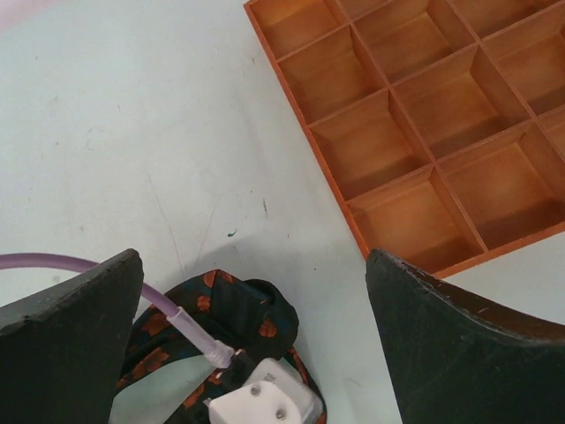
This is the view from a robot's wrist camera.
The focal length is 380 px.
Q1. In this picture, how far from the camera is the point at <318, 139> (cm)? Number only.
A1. 38.8

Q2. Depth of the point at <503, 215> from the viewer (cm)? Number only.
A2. 35.0

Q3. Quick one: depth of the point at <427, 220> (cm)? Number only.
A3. 36.6

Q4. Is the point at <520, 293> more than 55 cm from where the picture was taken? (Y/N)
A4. N

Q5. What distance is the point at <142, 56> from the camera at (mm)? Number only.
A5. 497

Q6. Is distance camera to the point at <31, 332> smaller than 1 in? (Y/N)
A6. N

